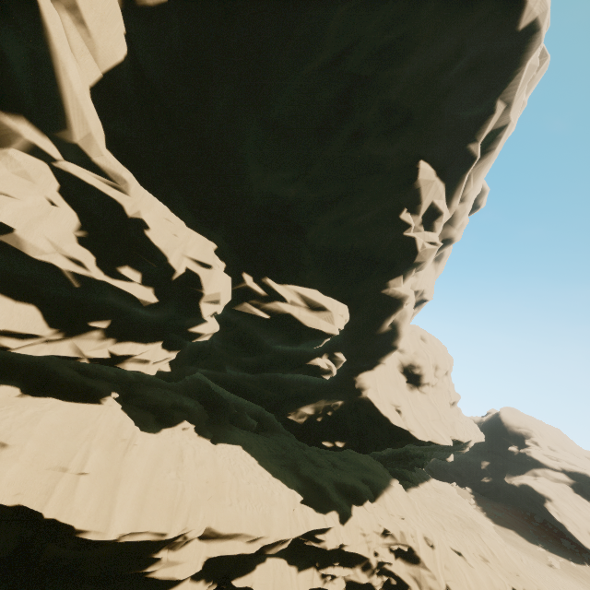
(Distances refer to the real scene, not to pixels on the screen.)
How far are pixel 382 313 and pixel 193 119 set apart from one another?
52.7 ft

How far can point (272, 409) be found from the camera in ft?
75.0

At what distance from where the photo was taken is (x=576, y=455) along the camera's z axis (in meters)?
63.1

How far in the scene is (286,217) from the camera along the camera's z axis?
1806 cm

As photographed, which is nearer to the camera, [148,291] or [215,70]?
[148,291]

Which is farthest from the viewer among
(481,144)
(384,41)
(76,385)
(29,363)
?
(481,144)

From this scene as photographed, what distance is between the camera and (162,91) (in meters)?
12.2

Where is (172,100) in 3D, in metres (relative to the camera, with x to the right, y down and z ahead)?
(-5.21, -8.32, 12.59)

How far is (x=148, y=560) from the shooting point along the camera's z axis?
1054 cm

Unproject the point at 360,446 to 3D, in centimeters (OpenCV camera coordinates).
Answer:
(419, 965, 1877)

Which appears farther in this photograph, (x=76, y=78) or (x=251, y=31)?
(x=251, y=31)

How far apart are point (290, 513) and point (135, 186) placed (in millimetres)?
16653

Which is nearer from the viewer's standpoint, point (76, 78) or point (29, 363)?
point (76, 78)

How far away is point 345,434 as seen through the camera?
63.0 feet

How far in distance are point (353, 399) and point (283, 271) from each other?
10680 millimetres

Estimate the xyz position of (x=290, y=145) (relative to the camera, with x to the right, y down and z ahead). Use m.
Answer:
(-0.22, -8.12, 16.00)

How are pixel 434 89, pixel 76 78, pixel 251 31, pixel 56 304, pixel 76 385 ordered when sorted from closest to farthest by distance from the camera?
pixel 76 78
pixel 56 304
pixel 76 385
pixel 251 31
pixel 434 89

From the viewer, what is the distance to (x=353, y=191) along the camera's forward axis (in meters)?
17.4

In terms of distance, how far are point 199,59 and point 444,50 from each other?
12312mm

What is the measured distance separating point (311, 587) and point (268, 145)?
23164 mm

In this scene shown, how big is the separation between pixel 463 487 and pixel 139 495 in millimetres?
77714

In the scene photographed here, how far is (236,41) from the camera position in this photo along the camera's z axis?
42.4 feet

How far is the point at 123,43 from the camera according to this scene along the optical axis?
9195 millimetres
